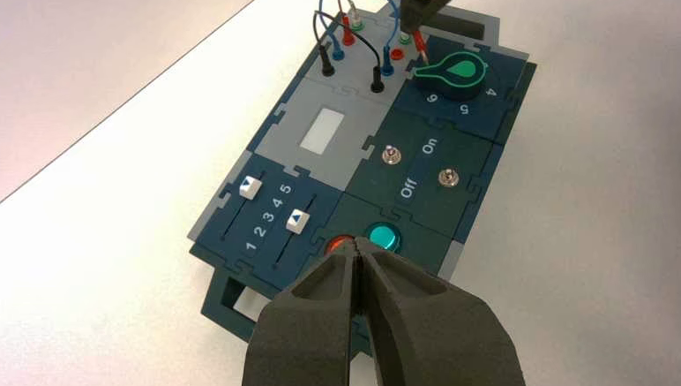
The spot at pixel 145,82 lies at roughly 0.535 m from the camera.
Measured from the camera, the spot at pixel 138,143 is 0.499 m away.
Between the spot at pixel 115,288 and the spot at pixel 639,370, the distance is 0.523 m.
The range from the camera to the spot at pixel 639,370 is 0.338 m.
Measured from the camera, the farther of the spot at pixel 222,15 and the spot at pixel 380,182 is the spot at pixel 222,15.
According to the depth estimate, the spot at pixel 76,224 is 0.460 m from the camera.
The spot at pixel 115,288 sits 0.422 m from the camera.
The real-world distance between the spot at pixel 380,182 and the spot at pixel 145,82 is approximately 0.398 m.
